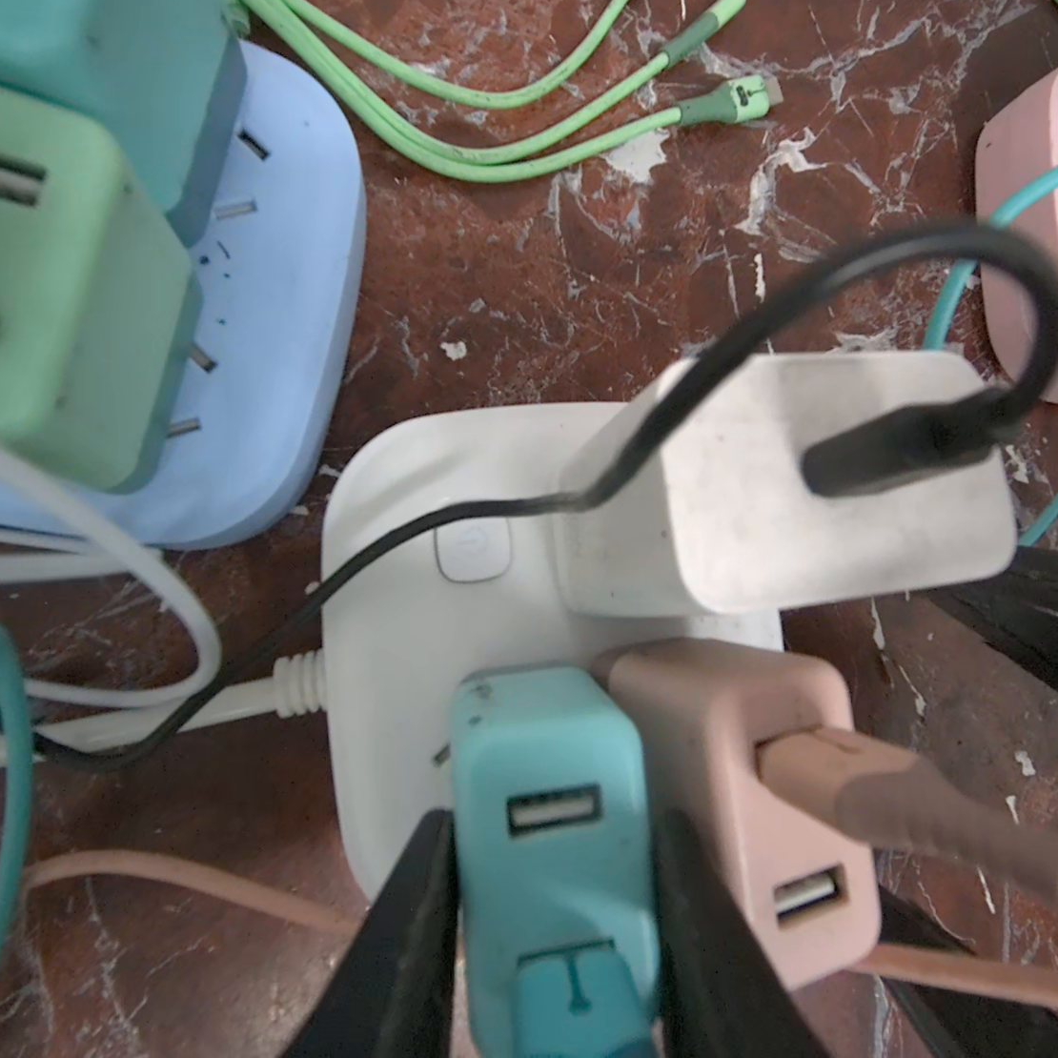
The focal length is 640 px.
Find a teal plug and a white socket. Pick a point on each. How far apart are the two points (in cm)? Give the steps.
Teal plug: at (550, 754), depth ≈ 8.4 cm
White socket: at (411, 629), depth ≈ 12.4 cm
Offset in the image plane ≈ 2.8 cm
Depth offset = 12.4 − 8.4 = 4.0 cm
Distance = √(offset in the image plane² + depth offset²) = √(2.8² + 4.0²) = 4.9 cm
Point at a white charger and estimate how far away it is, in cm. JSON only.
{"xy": [784, 491], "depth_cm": 8.4}
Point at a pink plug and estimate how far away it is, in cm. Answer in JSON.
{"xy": [737, 768], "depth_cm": 8.8}
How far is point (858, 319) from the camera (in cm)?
19.8
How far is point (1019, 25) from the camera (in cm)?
23.0
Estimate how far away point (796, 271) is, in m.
0.194
